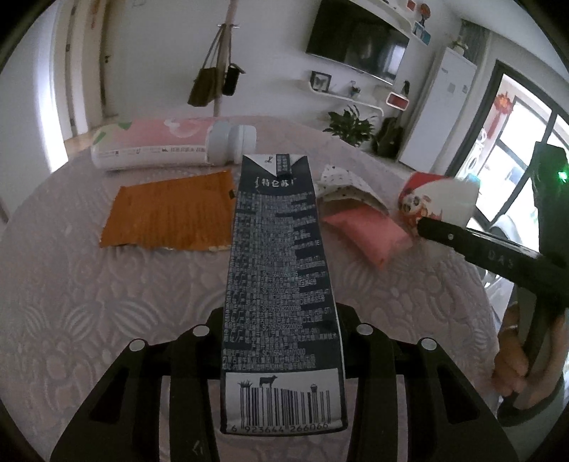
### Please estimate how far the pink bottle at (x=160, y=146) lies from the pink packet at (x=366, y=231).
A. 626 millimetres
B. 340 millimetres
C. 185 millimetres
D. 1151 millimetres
C. 185 millimetres

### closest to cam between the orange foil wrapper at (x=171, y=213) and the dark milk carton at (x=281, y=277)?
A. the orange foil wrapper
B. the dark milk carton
B. the dark milk carton

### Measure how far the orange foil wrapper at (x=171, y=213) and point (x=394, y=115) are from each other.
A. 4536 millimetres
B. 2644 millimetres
B. 2644 millimetres

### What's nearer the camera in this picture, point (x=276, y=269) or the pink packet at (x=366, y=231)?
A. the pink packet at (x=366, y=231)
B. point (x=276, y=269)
B. point (x=276, y=269)

